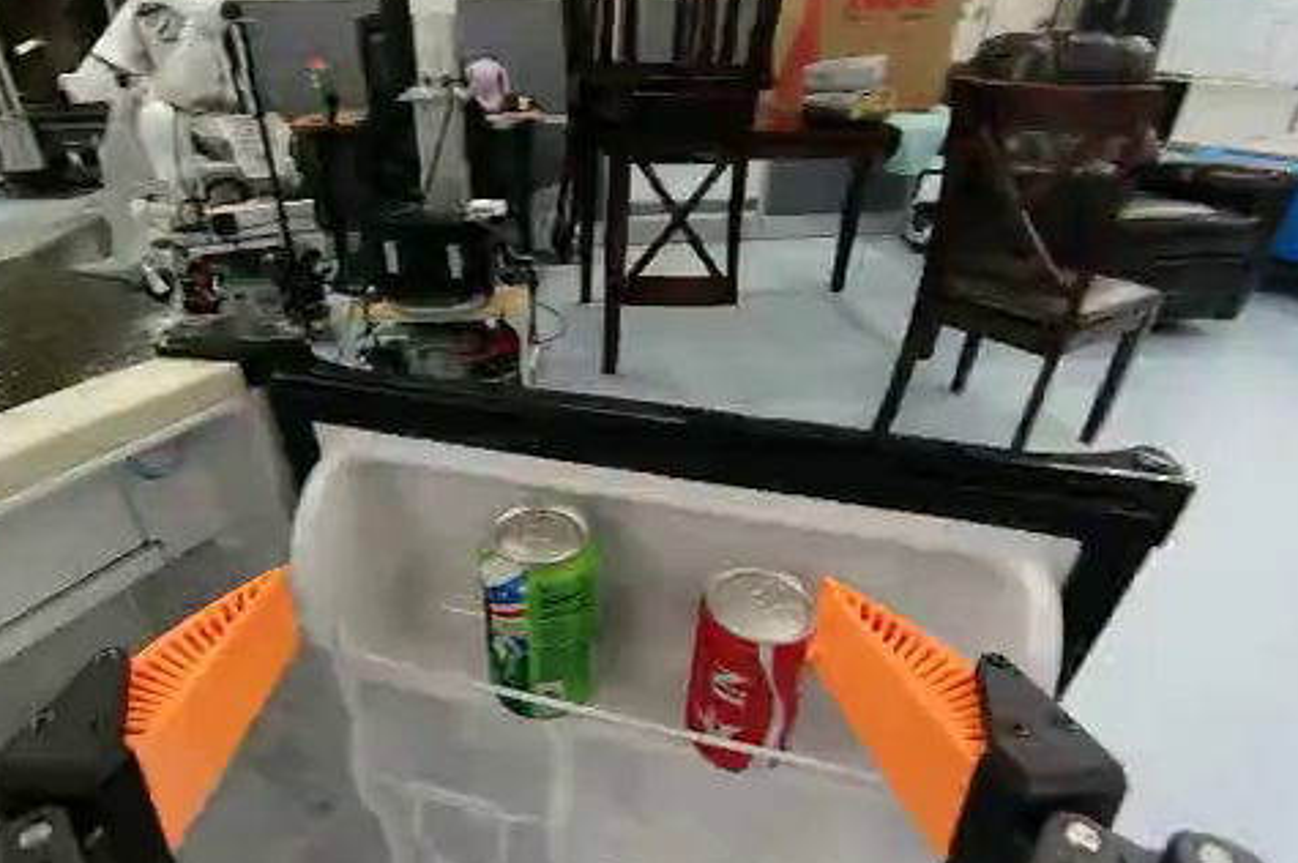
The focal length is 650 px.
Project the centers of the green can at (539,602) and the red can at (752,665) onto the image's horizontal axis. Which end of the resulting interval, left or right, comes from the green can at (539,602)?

left

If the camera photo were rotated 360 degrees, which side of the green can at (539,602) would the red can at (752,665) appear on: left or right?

right

